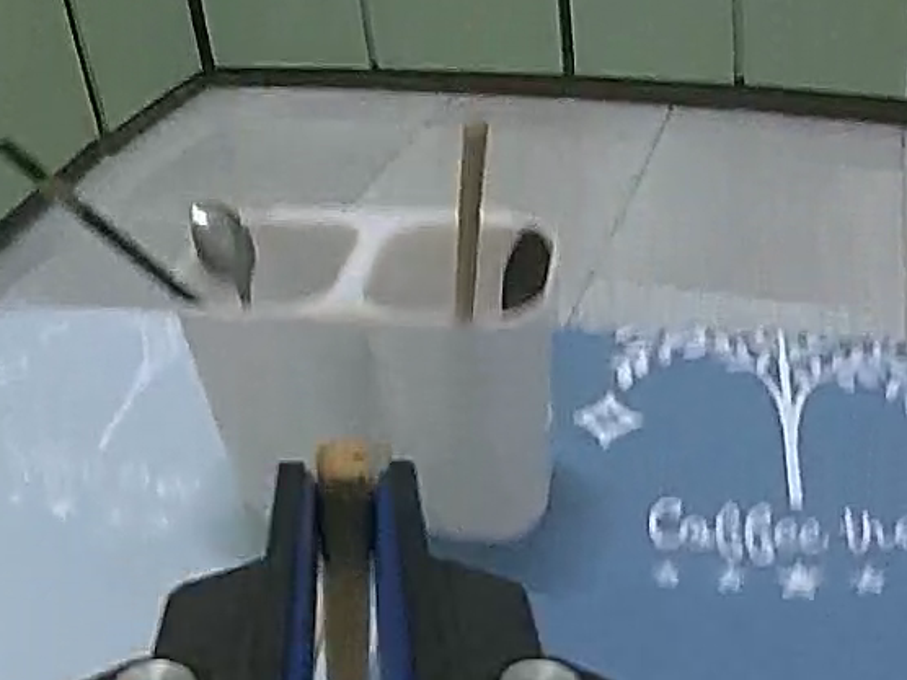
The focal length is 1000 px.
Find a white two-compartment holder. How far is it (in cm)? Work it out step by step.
Pixel: (343, 343)
Edges: (198, 370), (551, 376)
Size in the image = sqrt((551 - 198)^2 + (376 - 370)^2) = 353 px
Physical size ≈ 14.1 cm
Depth = focal length * physical size / size in the image = 1000 * 14.1 / 353 = 39.9 cm
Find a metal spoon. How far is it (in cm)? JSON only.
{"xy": [225, 248], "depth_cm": 42.6}
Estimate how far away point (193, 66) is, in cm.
244.7
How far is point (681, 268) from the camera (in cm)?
147.5
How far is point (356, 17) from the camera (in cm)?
224.3
